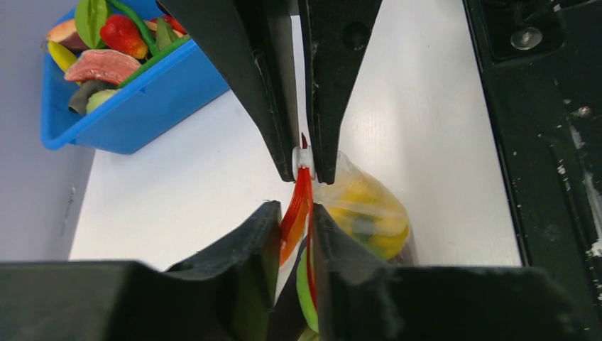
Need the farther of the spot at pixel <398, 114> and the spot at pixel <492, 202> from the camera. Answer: It would be the spot at pixel <398, 114>.
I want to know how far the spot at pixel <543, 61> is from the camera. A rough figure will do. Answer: Roughly 35cm from the viewpoint.
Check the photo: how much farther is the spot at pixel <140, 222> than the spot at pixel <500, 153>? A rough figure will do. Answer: Just about 18cm.
